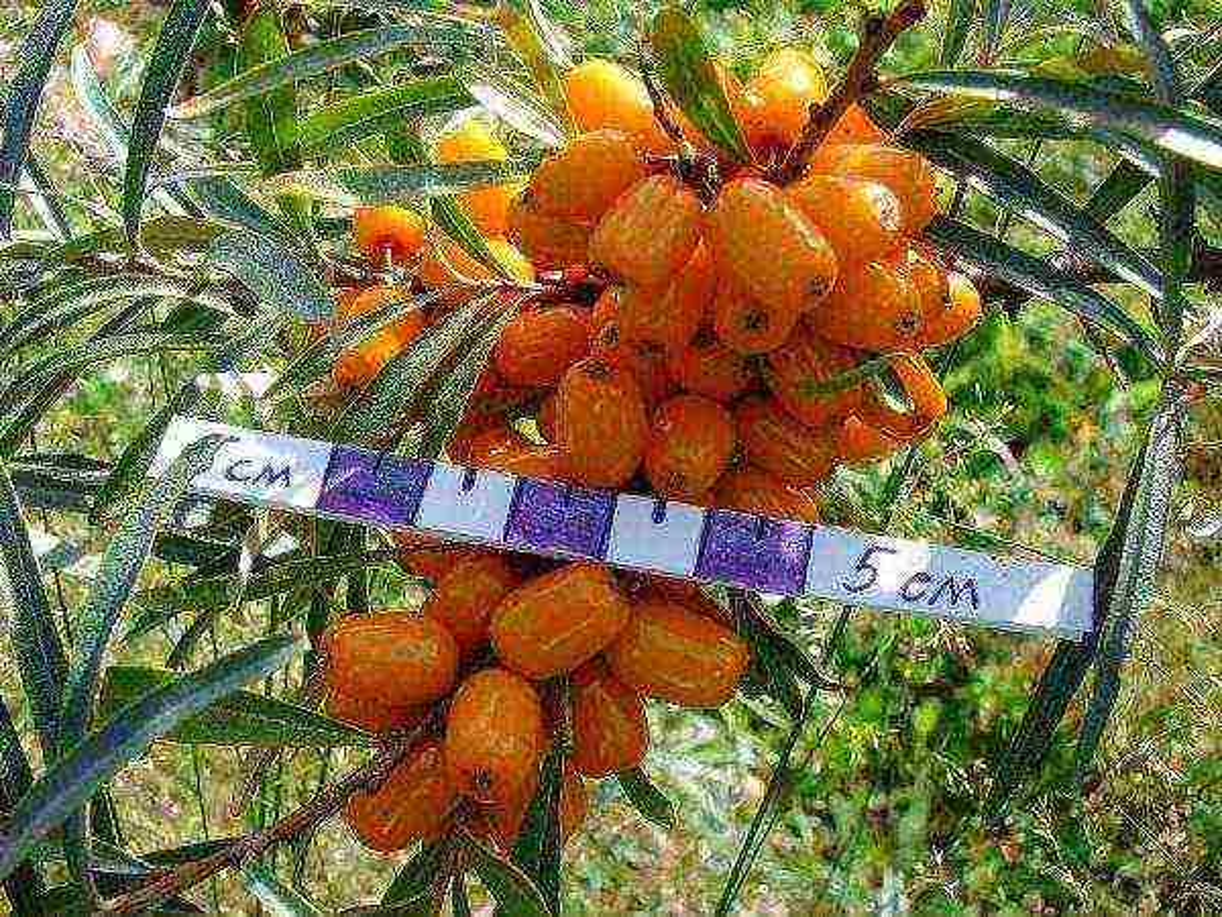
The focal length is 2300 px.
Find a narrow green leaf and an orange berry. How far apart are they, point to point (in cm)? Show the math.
Narrow green leaf: pixel (1135, 567), depth ≈ 22.8 cm
Orange berry: pixel (679, 657), depth ≈ 23.0 cm
Difference in the image plane ≈ 4.6 cm
Depth difference = 23.0 - 22.8 = 0.2 cm
Total distance = √(difference in the image plane² + depth difference²) = √(4.6² + 0.2²) = 4.6 cm
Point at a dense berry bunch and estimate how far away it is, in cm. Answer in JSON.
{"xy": [636, 416], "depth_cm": 22.8}
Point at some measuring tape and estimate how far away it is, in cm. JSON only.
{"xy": [638, 530], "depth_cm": 23.3}
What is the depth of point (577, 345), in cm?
24.0
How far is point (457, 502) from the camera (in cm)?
23.7
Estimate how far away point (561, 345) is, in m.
0.24
